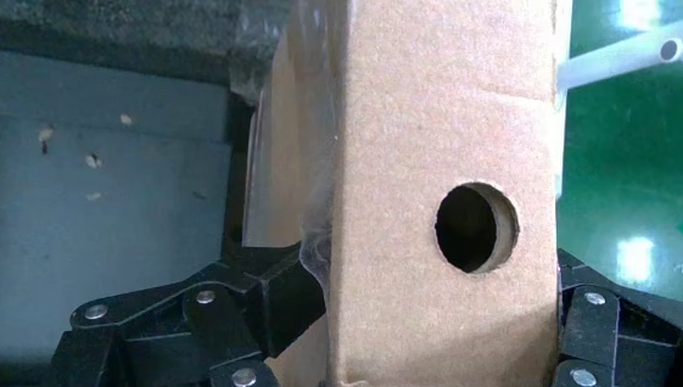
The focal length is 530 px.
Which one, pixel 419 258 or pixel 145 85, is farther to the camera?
pixel 145 85

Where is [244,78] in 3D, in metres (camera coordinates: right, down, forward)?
(-0.060, -0.071, 0.336)

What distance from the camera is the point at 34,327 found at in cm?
37.1

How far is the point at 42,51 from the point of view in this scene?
34.2 centimetres

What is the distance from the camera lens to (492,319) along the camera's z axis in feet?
0.36

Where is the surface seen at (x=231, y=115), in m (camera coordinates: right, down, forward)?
(-0.078, -0.056, 0.390)

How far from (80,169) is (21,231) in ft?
0.18

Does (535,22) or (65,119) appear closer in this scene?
(535,22)

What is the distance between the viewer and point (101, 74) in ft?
1.20

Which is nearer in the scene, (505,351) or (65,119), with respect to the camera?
(505,351)

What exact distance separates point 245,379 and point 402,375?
0.106 feet

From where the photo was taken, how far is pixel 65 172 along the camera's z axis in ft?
1.22

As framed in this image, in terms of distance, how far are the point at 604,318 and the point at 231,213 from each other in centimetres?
32.8

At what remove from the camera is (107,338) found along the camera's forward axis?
0.327 ft

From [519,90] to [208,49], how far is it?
233 millimetres

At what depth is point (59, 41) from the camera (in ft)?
1.04

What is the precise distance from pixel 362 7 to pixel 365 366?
7.2 cm

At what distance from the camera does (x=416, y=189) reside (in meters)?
0.11

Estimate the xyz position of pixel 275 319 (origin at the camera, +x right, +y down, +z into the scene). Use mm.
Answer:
(-14, 28, 120)

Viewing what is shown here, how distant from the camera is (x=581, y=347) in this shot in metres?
0.10

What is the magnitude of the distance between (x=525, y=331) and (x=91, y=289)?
1.132 ft
